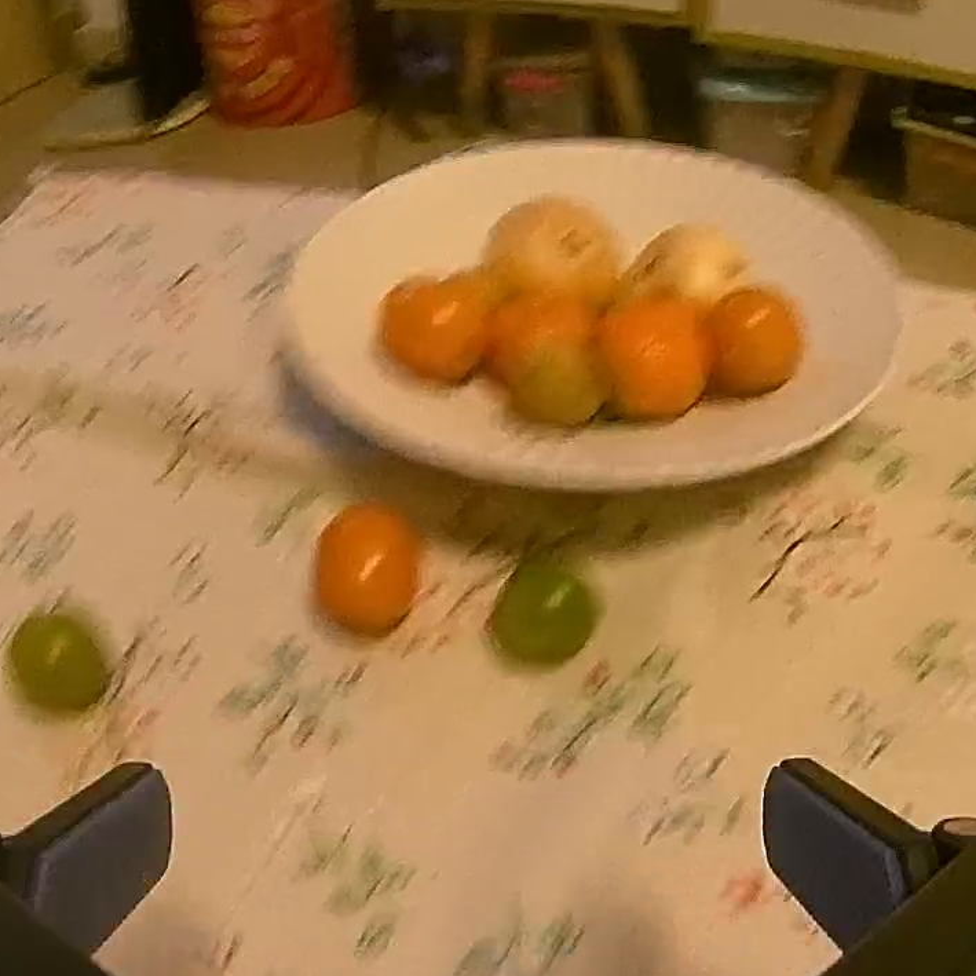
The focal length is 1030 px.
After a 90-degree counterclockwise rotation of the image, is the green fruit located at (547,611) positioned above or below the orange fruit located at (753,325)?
below
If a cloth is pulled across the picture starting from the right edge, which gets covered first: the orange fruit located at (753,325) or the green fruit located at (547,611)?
the orange fruit
